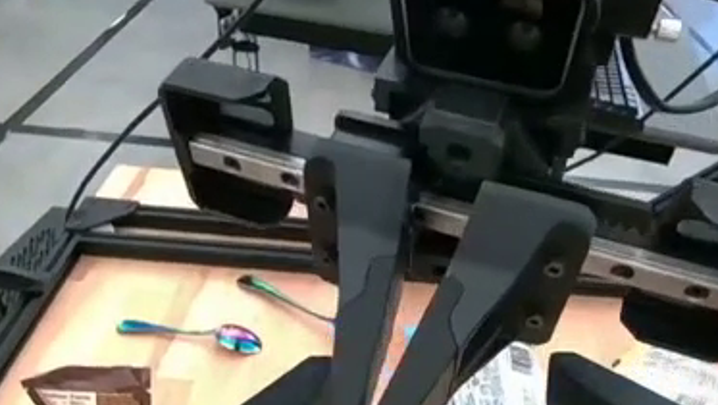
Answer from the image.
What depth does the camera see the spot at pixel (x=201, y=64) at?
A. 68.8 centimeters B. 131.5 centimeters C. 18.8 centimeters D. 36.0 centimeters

C. 18.8 centimeters

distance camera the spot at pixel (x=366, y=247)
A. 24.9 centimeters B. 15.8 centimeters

B. 15.8 centimeters

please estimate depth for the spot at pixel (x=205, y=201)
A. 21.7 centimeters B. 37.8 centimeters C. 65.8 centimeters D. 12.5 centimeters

A. 21.7 centimeters

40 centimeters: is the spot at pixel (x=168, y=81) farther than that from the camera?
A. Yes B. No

B. No

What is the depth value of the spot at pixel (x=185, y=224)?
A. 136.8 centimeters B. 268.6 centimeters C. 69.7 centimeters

C. 69.7 centimeters

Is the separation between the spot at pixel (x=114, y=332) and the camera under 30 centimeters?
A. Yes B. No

B. No

